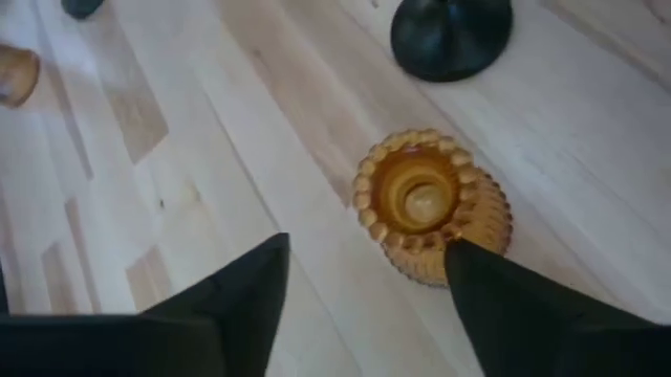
<question>How far should you strafe to line up with the holder at pixel (x=430, y=204) in centimeters?</question>
<answer>Right by 2.0 cm.</answer>
<question>up or down in the cam view to aim at the holder at pixel (x=430, y=204)</question>
<answer>Up.</answer>
